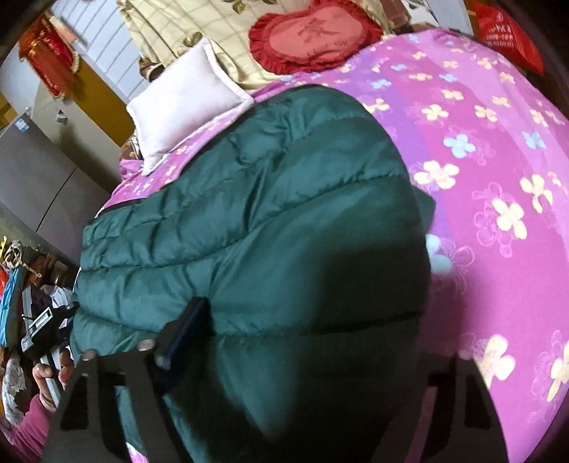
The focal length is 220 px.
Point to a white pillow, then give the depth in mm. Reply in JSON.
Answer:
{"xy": [185, 104], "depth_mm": 518}

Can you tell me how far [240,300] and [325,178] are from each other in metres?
0.070

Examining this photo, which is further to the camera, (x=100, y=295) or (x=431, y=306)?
(x=100, y=295)

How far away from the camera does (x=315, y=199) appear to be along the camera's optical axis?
10.1cm

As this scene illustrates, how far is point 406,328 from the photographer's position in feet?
0.199

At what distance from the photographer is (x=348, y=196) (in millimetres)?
93

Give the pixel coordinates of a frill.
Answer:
(261, 50)

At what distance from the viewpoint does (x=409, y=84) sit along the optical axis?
22.3 centimetres

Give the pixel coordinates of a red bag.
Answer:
[505,32]

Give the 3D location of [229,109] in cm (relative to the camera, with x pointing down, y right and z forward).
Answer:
(-38.3, -13.0, 53.3)

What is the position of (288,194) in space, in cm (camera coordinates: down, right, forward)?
(-2.5, 0.7, 10.9)

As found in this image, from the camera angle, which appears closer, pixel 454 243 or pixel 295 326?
pixel 295 326

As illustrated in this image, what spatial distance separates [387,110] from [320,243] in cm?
24.6

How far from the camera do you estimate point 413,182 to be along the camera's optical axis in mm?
150

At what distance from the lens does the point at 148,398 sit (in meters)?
0.041

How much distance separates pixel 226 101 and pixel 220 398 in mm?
660

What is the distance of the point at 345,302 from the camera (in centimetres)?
7.4

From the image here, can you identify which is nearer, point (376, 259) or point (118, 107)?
point (376, 259)

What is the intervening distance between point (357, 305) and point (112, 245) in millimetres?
193

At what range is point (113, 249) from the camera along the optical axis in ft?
0.493
